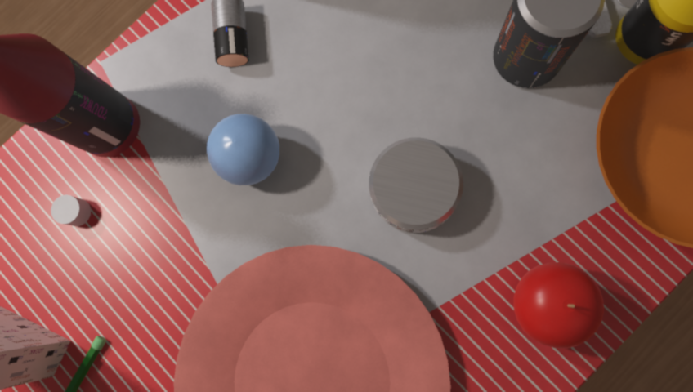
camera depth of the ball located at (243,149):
50.4 centimeters
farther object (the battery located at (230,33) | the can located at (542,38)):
the battery
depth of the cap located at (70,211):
55.3 centimeters
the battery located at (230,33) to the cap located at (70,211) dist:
23.0 centimeters
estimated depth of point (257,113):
57.6 centimeters
